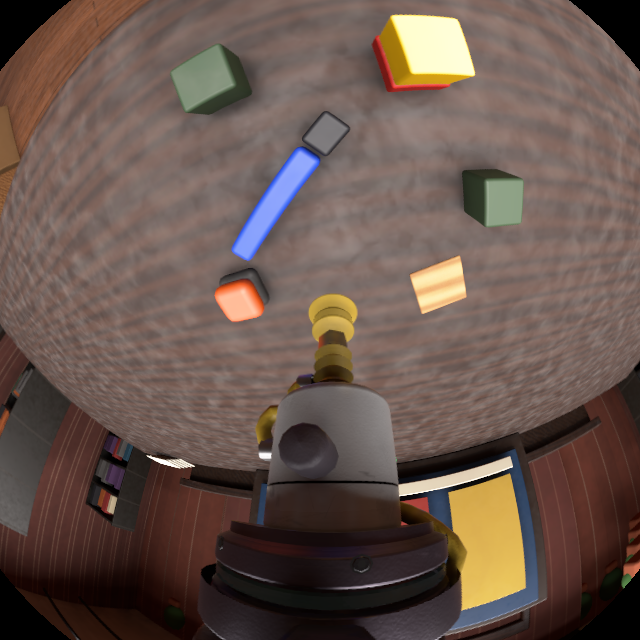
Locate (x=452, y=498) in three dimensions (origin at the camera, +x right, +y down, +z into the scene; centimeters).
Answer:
(47.6, 64.1, 62.1)

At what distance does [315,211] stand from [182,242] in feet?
0.549

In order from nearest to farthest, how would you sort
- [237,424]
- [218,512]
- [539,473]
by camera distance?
[237,424]
[539,473]
[218,512]

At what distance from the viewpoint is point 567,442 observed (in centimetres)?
100.7

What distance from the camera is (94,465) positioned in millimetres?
2130

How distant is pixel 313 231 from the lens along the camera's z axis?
252mm

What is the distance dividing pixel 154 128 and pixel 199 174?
84 millimetres

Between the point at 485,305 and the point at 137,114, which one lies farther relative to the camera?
the point at 485,305

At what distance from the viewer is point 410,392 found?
461 millimetres

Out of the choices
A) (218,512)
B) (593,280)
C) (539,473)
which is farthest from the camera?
(218,512)

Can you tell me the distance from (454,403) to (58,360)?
127.2 cm

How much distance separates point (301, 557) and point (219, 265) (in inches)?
11.87

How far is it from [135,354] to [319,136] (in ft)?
1.729

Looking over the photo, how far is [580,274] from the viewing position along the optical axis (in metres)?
0.246

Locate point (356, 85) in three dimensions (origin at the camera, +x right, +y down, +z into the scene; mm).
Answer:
(33, -211, 146)

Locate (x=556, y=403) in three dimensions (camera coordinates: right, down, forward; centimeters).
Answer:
(90.8, 32.1, 58.4)

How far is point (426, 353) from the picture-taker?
379 mm

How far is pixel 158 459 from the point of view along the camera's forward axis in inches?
40.84

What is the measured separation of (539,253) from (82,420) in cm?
469.4

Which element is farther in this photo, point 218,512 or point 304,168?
point 218,512

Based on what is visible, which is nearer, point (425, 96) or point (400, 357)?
point (425, 96)

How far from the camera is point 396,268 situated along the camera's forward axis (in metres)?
0.278

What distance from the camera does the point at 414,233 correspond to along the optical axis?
246mm
